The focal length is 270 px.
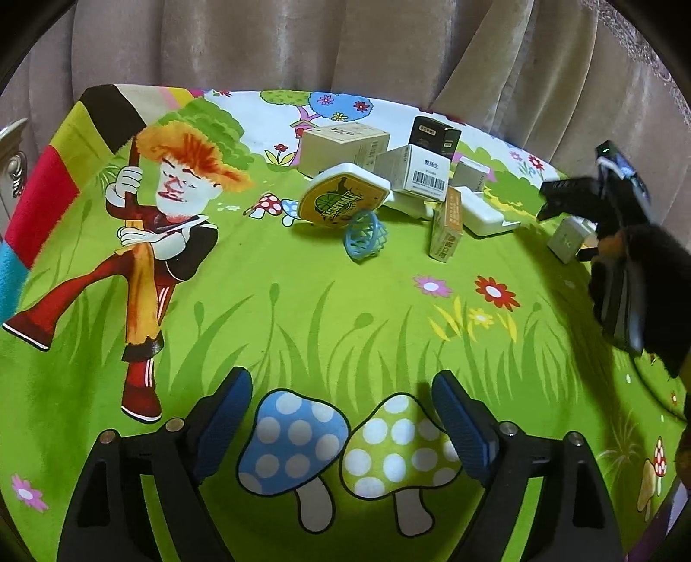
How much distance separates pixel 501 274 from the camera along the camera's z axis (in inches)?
7.69

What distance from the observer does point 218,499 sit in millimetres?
78

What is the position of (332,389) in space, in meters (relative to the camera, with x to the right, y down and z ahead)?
(-0.004, 0.043, 0.121)

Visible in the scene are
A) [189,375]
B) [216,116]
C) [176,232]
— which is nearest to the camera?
[189,375]

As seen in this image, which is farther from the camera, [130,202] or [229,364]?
[130,202]

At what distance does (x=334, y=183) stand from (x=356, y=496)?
0.162 metres

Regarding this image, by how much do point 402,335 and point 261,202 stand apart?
6.45 inches

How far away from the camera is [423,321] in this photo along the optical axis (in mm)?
153

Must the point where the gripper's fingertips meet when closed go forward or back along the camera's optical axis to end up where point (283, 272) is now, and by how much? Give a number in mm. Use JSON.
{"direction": "forward", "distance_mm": 36}

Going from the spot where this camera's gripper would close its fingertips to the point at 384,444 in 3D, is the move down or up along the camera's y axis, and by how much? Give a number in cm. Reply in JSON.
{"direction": "down", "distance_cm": 3.0}

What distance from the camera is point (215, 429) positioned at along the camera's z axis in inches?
2.88

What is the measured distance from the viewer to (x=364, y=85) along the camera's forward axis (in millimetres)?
328

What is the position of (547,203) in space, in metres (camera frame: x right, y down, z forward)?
(0.238, -0.109, 0.225)

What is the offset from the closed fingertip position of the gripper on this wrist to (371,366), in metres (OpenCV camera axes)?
(0.015, 0.000, 0.000)

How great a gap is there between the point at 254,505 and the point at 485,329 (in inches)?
6.39

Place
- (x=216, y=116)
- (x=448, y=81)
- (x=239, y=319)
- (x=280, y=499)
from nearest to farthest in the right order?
(x=280, y=499) < (x=239, y=319) < (x=216, y=116) < (x=448, y=81)

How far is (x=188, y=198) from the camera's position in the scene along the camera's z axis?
19.1 centimetres

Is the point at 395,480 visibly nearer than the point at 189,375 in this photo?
Yes

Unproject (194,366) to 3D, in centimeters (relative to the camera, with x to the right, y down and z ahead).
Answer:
(-7.5, 3.5, 11.8)

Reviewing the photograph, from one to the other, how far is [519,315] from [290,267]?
0.553 feet

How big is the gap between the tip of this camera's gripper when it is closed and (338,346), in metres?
0.012

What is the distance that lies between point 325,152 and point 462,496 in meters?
0.281

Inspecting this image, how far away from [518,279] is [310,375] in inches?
7.48

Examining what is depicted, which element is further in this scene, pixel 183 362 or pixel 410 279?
pixel 410 279

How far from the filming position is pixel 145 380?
10.7 cm

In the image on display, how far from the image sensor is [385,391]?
122mm

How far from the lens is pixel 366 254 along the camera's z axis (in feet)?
0.585
